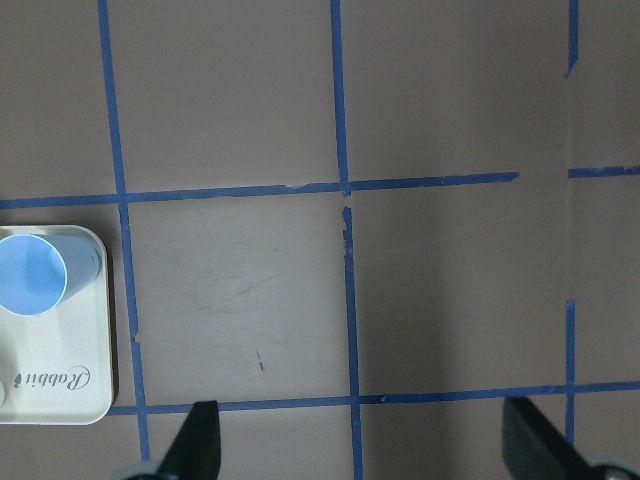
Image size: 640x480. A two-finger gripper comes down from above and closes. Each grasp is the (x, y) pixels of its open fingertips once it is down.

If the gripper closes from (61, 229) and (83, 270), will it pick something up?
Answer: No

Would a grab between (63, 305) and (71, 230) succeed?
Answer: No

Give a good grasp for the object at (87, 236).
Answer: [[62, 276], [97, 285]]

